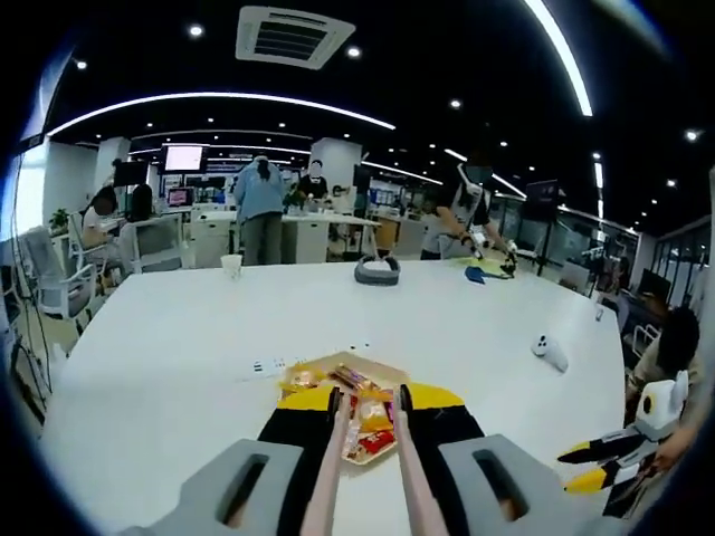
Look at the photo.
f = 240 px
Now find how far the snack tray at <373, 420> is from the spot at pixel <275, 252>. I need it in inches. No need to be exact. roughly 87 inches
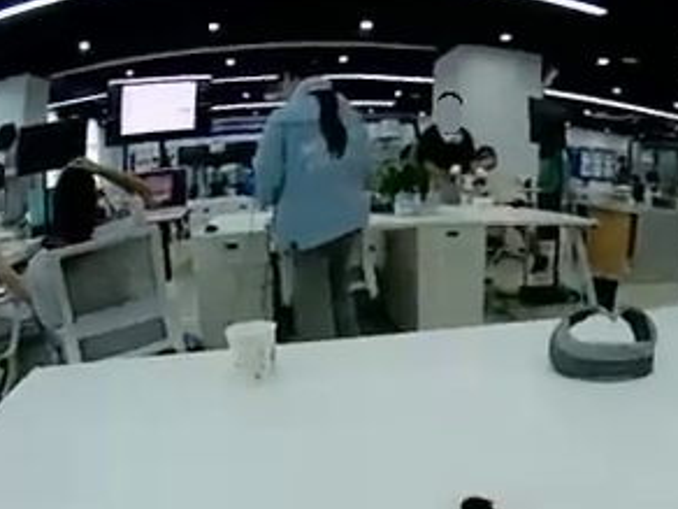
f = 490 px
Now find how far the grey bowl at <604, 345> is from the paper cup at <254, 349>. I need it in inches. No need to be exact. roughly 20 inches
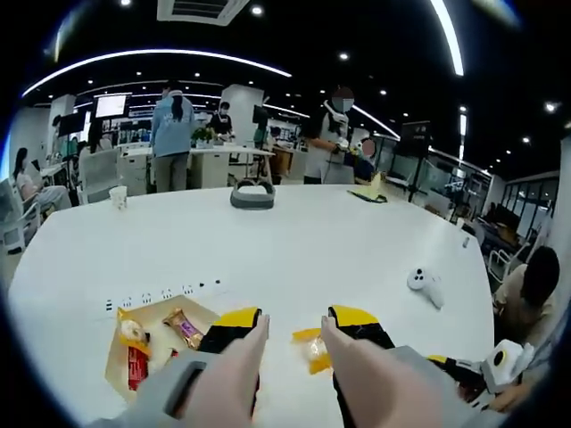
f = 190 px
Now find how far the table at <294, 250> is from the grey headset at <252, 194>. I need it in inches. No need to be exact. roughly 11 inches
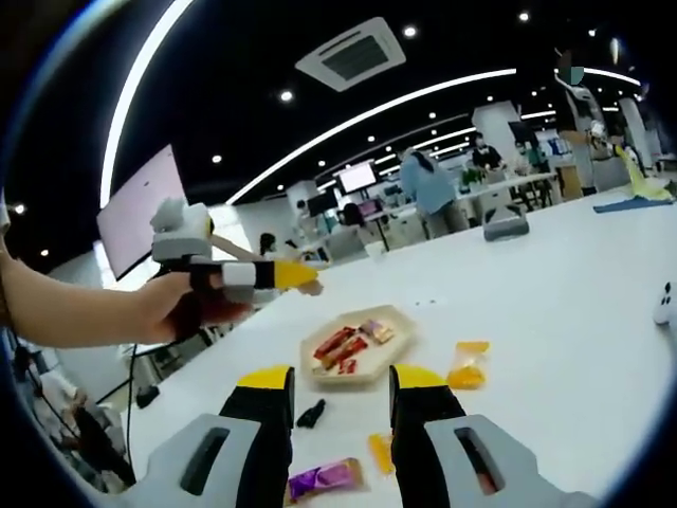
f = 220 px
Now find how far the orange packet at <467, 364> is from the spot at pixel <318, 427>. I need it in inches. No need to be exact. roughly 8 inches
